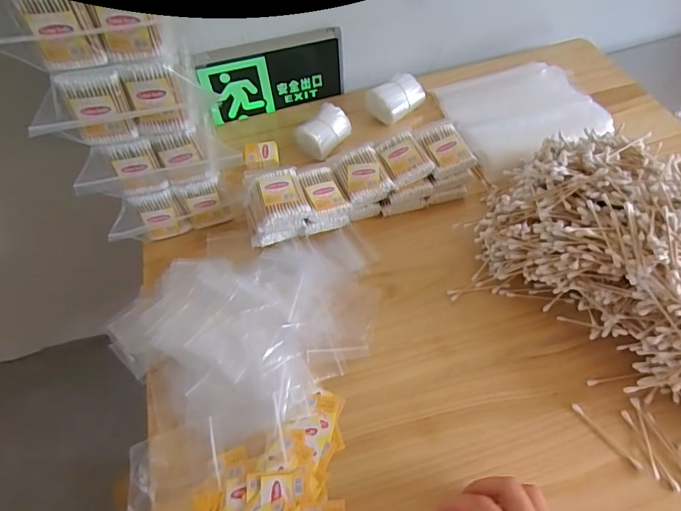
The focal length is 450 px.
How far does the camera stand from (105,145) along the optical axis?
483 millimetres

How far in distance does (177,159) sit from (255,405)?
28.8cm

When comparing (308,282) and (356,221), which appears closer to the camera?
(308,282)

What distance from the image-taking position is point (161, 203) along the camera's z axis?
1.827ft

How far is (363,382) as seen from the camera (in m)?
0.468

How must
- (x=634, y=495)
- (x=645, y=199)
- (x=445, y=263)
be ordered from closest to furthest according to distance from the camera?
1. (x=634, y=495)
2. (x=645, y=199)
3. (x=445, y=263)

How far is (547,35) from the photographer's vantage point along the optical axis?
818 millimetres

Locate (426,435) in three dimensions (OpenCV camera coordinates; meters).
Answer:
(0.082, 0.172, 0.431)

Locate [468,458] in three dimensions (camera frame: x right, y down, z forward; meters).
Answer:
(0.117, 0.186, 0.412)

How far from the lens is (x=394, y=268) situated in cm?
53.6

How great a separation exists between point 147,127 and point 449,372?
0.409 metres

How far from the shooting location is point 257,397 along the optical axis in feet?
1.471

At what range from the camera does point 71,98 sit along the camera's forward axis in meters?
0.440

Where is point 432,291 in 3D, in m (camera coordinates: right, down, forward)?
(0.106, 0.041, 0.518)

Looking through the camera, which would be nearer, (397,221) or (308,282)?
(308,282)

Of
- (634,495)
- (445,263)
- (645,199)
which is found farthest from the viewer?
(445,263)

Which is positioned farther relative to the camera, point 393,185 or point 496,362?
point 393,185

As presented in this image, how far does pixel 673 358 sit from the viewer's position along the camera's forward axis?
1.327 feet

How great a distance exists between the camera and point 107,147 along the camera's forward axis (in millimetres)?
485

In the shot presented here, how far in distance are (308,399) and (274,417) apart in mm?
38

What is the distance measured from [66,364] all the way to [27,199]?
41.5cm

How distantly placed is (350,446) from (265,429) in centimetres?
8.5

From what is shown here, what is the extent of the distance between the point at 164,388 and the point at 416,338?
0.274m
